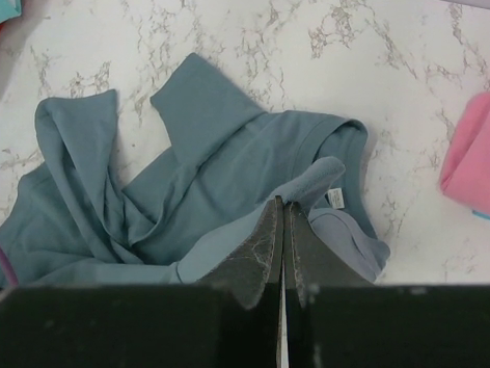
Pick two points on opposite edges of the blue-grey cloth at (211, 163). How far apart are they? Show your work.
True size ≈ 47.9 cm
Opposite edges: (13, 209), (363, 128)
Apparent size = √((363 - 13)² + (209 - 128)²) = 359 px
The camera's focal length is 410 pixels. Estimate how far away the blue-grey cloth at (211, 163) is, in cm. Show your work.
Distance from the camera = focal length × true size / apparent size = 410 × 47.9 / 359 = 54.7 cm
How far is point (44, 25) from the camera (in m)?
0.65
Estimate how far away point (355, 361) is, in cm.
3.0
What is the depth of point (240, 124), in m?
0.53
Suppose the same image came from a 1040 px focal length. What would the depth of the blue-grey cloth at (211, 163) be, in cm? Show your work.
Distance from the camera = focal length × true size / apparent size = 1040 × 47.9 / 359 = 138.8 cm
